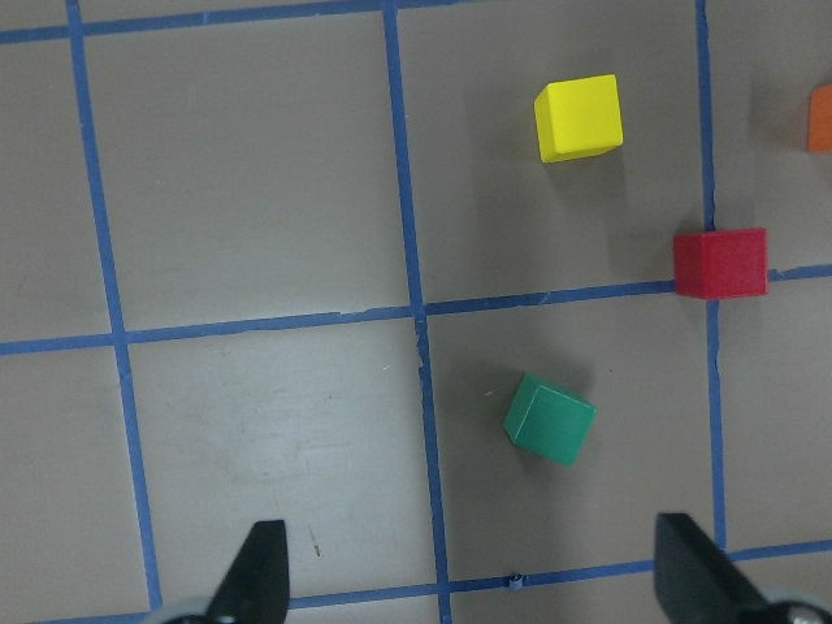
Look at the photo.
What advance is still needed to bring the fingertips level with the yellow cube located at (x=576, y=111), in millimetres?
288 millimetres.

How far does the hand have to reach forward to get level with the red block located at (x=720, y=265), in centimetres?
29.0 centimetres.

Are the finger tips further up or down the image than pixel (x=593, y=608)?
Up.

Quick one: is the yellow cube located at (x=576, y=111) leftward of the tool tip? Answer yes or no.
No.

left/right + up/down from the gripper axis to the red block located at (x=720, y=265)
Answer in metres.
Right by 0.209 metres, up by 0.063 metres.

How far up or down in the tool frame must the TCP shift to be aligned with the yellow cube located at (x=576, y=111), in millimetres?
Up by 173 millimetres.

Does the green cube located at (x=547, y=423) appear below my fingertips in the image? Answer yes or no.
No.

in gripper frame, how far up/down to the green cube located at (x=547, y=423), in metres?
Down by 0.055 metres.

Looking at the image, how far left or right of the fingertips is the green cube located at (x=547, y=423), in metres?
Right by 0.083 metres.

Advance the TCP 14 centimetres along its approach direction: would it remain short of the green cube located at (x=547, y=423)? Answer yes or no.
Yes.

